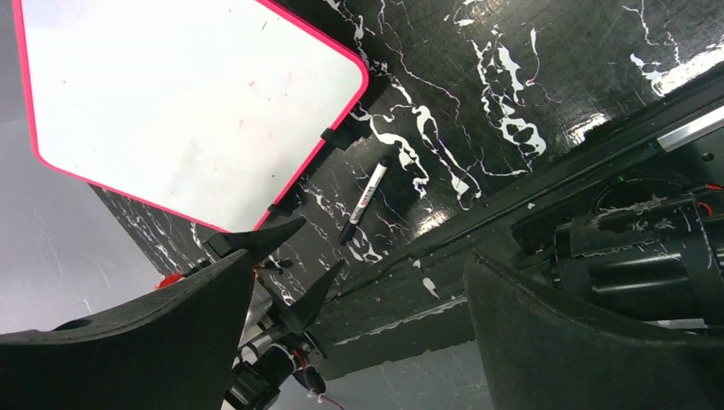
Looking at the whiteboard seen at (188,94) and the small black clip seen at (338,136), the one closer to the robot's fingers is the small black clip.
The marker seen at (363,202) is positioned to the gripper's right.
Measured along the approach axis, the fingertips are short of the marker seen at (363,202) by one hundred ninety-seven millimetres.
